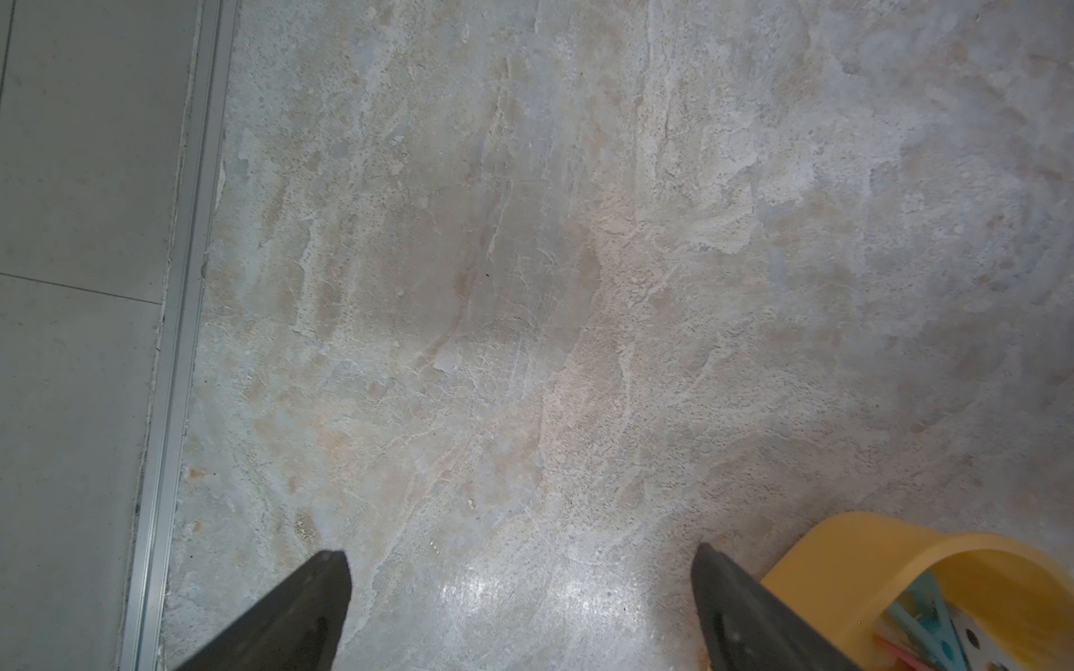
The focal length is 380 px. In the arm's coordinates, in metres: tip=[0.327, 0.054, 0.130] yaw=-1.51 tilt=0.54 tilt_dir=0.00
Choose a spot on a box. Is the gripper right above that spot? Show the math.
Box: pixel (871, 540)
Going straight down, the gripper lands at: (516, 458)
Offset right in the picture: about 0.164 m
Offset up in the picture: about -0.028 m
Picture right, in the arm's axes = (cos(yaw), sin(yaw)) = (cos(-1.51), sin(-1.51)) = (0.061, -0.998)
Picture up, in the arm's axes = (-sin(yaw), cos(yaw)) = (0.998, 0.061)
Move = offset right * picture right + offset up * picture up = 0.164 * (0.061, -0.998) + (-0.028) * (0.998, 0.061) = (-0.018, -0.165) m
New position = tip + move = (0.327, 0.054) + (-0.018, -0.165) = (0.309, -0.111) m
Distance to move = sqrt((-0.018)^2 + (-0.165)^2) = 0.166 m
Lined up (within 0.02 m)? 0.166 >= 0.02, so no
